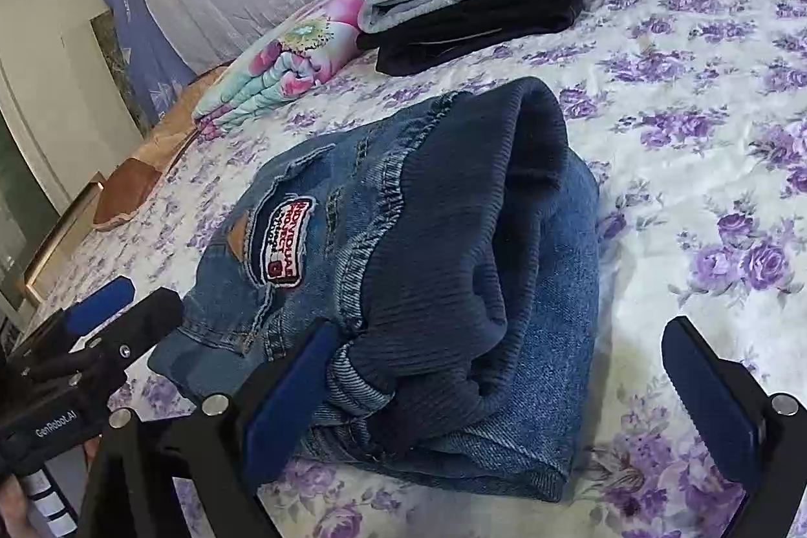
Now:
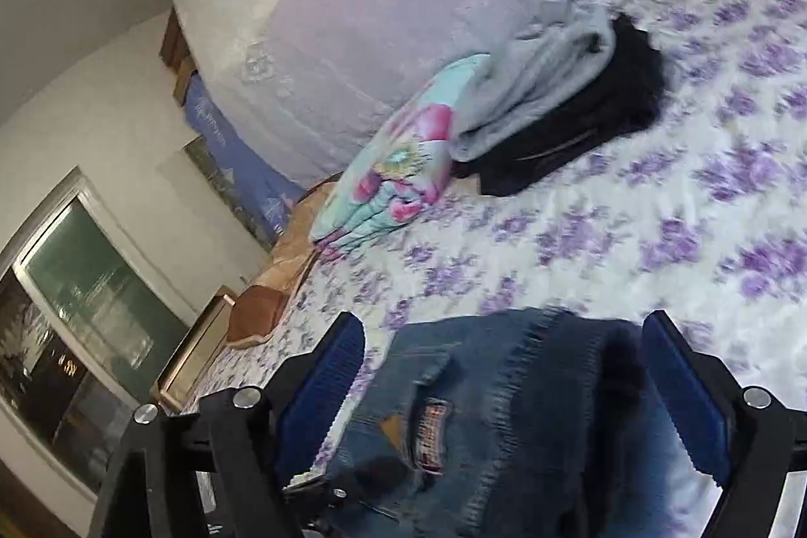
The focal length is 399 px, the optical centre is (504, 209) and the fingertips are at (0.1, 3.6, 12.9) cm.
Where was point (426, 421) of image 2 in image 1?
[283, 221]
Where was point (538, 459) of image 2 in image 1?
[433, 219]
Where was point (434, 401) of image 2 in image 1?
[296, 198]
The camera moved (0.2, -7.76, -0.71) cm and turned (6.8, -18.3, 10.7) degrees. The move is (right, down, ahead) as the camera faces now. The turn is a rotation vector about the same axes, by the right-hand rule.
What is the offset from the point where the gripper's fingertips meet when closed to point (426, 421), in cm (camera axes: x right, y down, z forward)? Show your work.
In image 1: (283, 221)
Lens distortion: too large to triangulate
Depth ≈ 18.1 cm
Right of the camera ≈ -4.0 cm
Down from the camera ≈ 10.8 cm
Offset = (right, down, depth) - fingertips = (-4.0, 10.8, 18.1) - (0.1, 3.6, 12.9) = (-4.1, 7.2, 5.2) cm
Would the fingertips close on that exact spot? no
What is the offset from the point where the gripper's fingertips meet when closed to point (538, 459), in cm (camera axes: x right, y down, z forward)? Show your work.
In image 1: (433, 219)
Lens distortion: too large to triangulate
Depth ≈ 11.8 cm
Right of the camera ≈ 1.2 cm
Down from the camera ≈ 8.6 cm
Offset = (right, down, depth) - fingertips = (1.2, 8.6, 11.8) - (0.1, 3.6, 12.9) = (1.1, 5.0, -1.1) cm
Would the fingertips close on that exact spot? no
